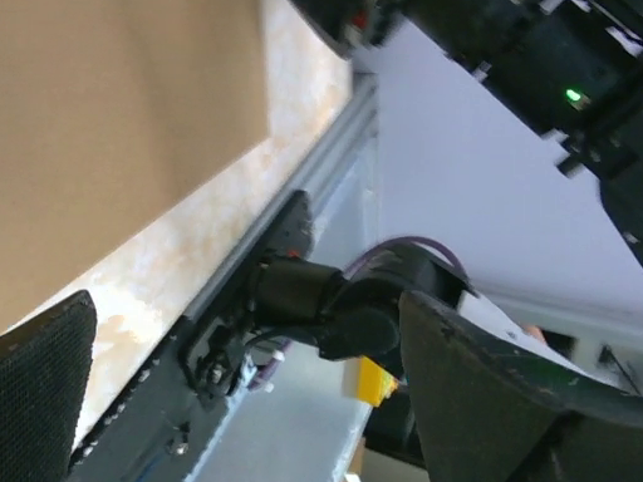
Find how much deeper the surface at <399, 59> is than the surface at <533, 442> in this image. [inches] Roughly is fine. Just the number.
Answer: 21
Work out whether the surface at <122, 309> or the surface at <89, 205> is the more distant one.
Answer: surface at <122, 309>
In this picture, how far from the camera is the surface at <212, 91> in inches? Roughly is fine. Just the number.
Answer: 13
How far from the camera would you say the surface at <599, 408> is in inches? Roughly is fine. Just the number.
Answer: 3
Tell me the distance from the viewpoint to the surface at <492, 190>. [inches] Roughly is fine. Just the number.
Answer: 26
